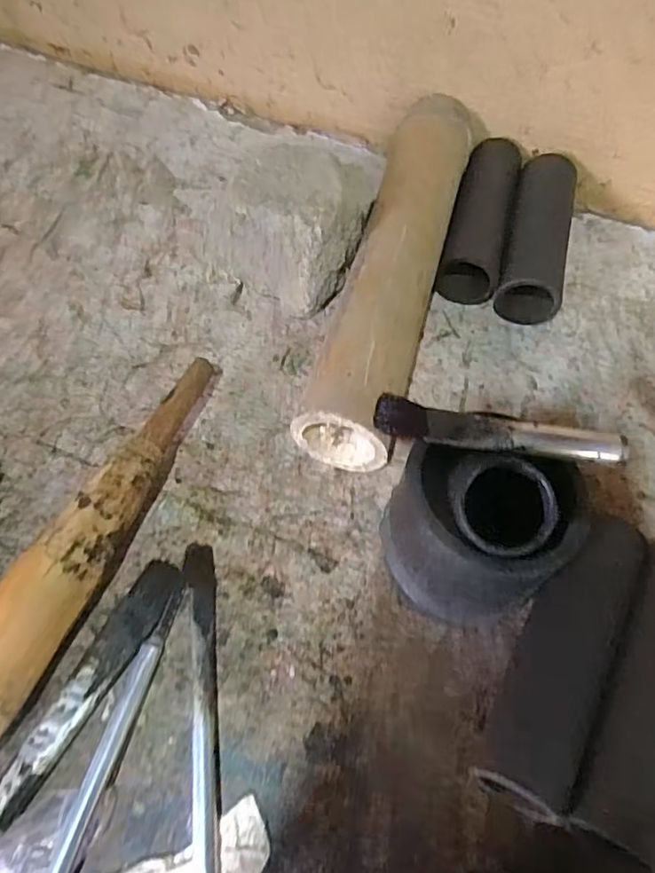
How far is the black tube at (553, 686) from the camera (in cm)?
35.6
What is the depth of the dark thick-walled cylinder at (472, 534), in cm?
34.6
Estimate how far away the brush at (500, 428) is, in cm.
33.3
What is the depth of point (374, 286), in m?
0.459
